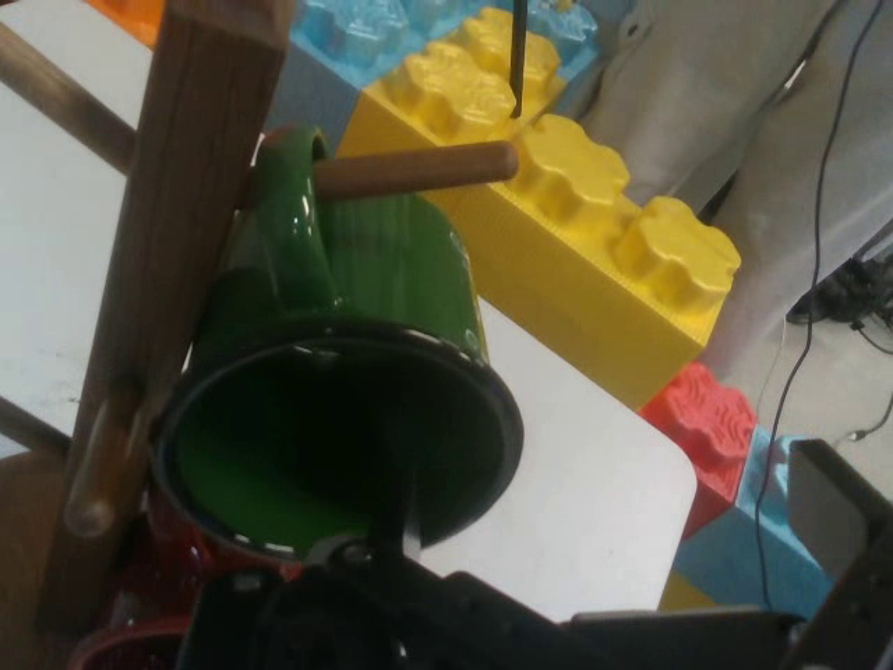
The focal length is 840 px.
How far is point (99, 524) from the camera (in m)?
0.171
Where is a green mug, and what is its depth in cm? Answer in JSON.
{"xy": [339, 384], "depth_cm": 27.4}
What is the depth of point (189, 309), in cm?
20.8
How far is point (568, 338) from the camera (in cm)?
93.4
